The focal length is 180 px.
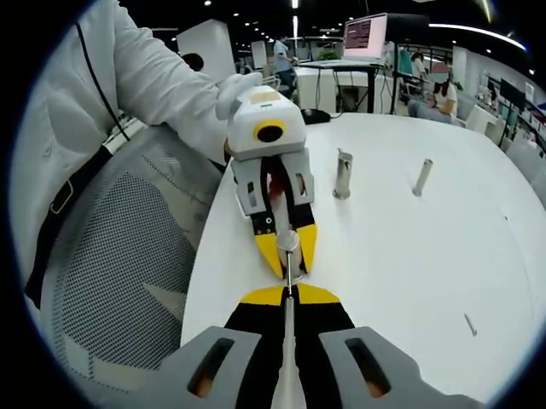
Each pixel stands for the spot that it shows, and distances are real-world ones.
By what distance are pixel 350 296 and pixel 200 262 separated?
180 millimetres

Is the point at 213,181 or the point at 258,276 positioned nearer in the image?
the point at 258,276

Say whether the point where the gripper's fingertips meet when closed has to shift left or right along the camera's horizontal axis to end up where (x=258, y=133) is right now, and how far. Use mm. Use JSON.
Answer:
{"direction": "left", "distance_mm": 24}

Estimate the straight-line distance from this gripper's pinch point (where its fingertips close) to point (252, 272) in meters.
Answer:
0.076

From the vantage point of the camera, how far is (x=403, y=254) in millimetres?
174

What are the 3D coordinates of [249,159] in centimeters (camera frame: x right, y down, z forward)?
(-3.4, -4.7, 17.5)

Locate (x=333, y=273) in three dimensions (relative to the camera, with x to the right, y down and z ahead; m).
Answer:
(0.054, 0.071, 0.177)

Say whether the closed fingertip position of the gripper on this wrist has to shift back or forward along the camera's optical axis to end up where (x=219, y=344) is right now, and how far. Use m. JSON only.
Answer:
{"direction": "back", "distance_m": 0.078}

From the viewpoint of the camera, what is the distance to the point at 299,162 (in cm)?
18.3

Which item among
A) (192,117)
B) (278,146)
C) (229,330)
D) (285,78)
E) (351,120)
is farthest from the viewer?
(285,78)

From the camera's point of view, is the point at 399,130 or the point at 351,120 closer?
the point at 399,130

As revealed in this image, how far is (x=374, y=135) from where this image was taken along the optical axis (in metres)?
0.381

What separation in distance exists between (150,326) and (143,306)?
1.11 inches

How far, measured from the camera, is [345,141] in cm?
36.7

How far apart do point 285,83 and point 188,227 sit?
3.327 metres

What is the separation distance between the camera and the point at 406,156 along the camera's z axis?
30.8 centimetres

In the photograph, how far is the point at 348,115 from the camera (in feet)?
1.594

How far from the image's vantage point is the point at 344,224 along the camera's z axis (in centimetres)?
21.9

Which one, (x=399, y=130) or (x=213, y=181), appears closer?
(x=213, y=181)

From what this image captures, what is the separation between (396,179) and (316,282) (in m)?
0.221

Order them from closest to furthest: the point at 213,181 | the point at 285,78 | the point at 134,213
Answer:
the point at 134,213 < the point at 213,181 < the point at 285,78

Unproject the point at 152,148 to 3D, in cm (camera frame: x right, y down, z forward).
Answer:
(-20.7, -9.1, 22.0)

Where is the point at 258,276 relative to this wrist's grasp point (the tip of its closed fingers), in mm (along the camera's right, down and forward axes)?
(-30, 15, 60)

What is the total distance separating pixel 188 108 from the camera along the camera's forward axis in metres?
0.224

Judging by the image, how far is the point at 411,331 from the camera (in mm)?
111

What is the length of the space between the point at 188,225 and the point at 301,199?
201mm

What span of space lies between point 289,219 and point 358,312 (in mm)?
119
